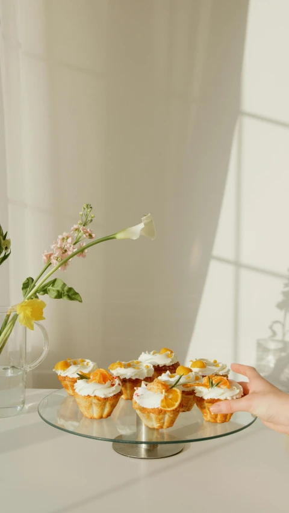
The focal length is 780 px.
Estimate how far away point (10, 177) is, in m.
1.55
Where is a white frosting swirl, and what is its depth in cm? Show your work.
Pixel: (220, 391)
Edge pixels: (195, 393), (242, 390)
Size in the image = sqrt((242 - 195)**2 + (393 - 390)**2) = 47 px
True size ~ 6.6 cm
Distance = focal length * true size / size in the image = 780 * 6.6 / 47 = 109.5 cm
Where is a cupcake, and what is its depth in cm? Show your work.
Pixel: (98, 394)
Edge pixels: (83, 414), (111, 374)
Size in the image = sqrt((111 - 83)**2 + (414 - 374)**2) = 49 px
True size ~ 6.9 cm
Distance = focal length * true size / size in the image = 780 * 6.9 / 49 = 109.8 cm
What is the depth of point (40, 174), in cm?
156.7
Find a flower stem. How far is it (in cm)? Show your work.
Pixel: (65, 261)
Edge pixels: (25, 297), (114, 233)
Size in the image = sqrt((114 - 25)**2 + (297 - 233)**2) = 110 px
True size ~ 16.7 cm
Distance = focal length * true size / size in the image = 780 * 16.7 / 110 = 118.4 cm
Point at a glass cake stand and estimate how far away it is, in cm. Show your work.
Pixel: (135, 429)
Edge pixels: (41, 418), (247, 427)
Size in the image = sqrt((247 - 41)**2 + (427 - 418)**2) = 206 px
True size ~ 28.9 cm
Distance = focal length * true size / size in the image = 780 * 28.9 / 206 = 109.4 cm
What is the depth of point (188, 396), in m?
1.13
